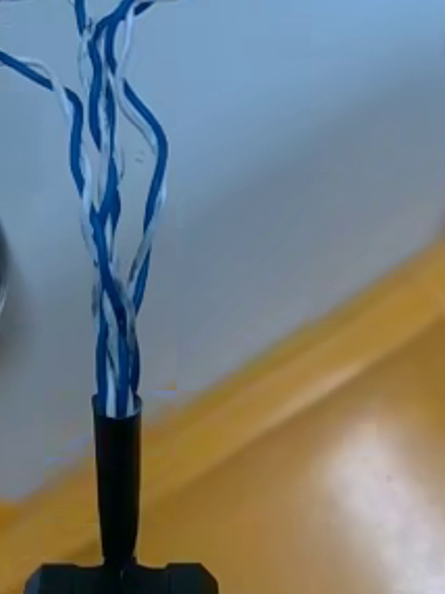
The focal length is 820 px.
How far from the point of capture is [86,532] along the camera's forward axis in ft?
0.865

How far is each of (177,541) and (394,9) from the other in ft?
0.748

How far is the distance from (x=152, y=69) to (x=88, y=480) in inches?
6.23

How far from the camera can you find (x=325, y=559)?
35.6 cm

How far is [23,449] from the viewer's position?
324 millimetres

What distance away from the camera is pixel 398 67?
327 mm

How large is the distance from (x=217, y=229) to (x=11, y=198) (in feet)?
0.265

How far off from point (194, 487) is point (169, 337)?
2.38 inches

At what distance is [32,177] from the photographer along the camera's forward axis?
30.3 centimetres

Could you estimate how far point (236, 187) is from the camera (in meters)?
0.322

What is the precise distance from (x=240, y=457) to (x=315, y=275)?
79 millimetres

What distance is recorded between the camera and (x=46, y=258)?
0.311 metres

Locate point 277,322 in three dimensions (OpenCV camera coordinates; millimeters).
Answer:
(21, 10, 337)

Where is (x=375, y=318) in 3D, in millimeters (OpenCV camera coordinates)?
(49, 6, 279)

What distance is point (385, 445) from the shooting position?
353mm

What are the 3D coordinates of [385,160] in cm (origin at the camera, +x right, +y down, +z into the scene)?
(6.5, -5.5, 33.4)

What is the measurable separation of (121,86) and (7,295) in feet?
0.299

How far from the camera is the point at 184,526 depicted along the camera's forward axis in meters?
0.340
